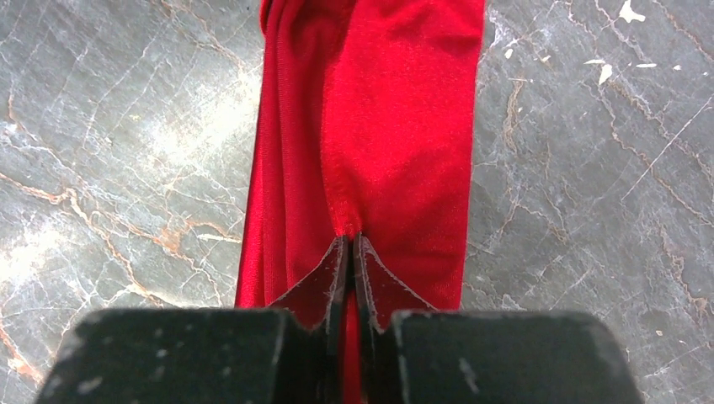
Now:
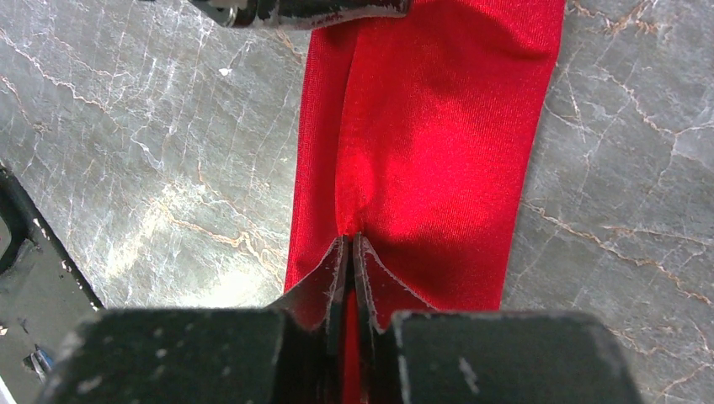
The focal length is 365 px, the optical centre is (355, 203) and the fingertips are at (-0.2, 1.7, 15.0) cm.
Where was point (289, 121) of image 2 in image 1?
[146, 76]
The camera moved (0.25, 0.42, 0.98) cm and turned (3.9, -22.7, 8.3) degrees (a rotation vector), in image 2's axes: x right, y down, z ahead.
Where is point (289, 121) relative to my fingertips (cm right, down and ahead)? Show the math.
In image 1: (146, 76)
Lens distortion: small
Corrected for the turn = (146, 76) rotated by (-3.9, 22.7, -8.3) degrees = (300, 135)
Parallax in y = 135 - 121 = 14 px
Pixels from centre = 135 - 203 = -68 px
Depth = (focal length * move down - pixels from centre * move ahead) / parallax = (365 * 0.42 - (-68) * 0.98) / 14 = (153.3 - (-66.64)) / 14 = 219.94 / 14 = 15.7 cm
Right of the camera = (x - centre x) * depth / focal length = (289 - 355) * 15.7 / 365 = -2.8 cm
Down from the camera = (y - centre y) * depth / focal length = (121 - 203) * 15.7 / 365 = -3.5 cm
Offset = (right, down, depth) - fingertips = (-2.8, -3.5, 15.7) - (-0.2, 1.7, 15.0) = (-2.6, -5.2, 0.7) cm
If I closed now, would that point be between the fingertips? no
